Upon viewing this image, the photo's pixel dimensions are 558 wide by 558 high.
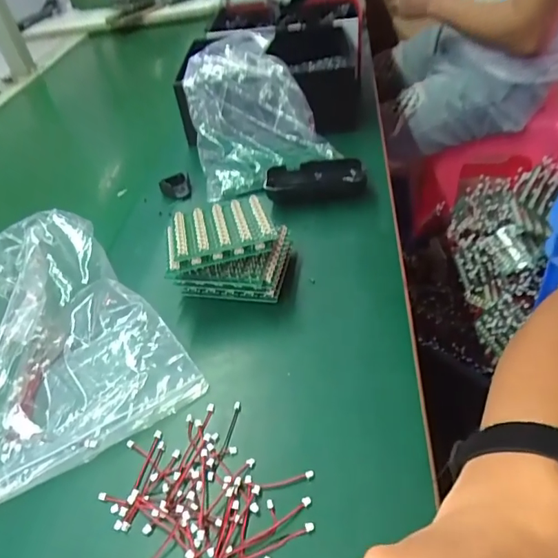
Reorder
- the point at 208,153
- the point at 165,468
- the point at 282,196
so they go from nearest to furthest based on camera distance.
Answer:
the point at 165,468 → the point at 282,196 → the point at 208,153

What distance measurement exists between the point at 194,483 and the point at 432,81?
42.43 inches

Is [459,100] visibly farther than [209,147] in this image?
Yes

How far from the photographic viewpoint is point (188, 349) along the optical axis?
1.273 ft

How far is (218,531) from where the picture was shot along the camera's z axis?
0.282 metres

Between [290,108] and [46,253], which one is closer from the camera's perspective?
[46,253]

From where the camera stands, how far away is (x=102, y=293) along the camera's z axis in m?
0.446

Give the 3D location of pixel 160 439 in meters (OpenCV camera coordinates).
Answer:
(-0.084, 0.113, 0.332)

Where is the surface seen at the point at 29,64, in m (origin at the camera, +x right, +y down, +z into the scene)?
(-0.561, -0.482, 1.055)

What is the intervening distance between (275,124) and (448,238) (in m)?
0.507

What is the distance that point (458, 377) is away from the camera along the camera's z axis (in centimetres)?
77.9

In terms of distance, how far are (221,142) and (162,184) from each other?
0.093 m

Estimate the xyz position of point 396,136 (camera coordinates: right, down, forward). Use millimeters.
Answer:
(280, -341, 1122)

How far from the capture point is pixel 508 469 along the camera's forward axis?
0.700ft

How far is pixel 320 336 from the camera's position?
0.386 meters

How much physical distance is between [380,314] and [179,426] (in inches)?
7.43

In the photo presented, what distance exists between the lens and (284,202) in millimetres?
526

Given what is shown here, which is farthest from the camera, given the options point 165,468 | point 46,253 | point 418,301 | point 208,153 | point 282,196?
point 418,301

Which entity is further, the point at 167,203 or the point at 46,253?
the point at 167,203

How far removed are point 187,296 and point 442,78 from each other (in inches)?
37.66

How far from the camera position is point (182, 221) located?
43.4cm

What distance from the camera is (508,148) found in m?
1.271

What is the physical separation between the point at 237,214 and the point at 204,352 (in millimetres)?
127
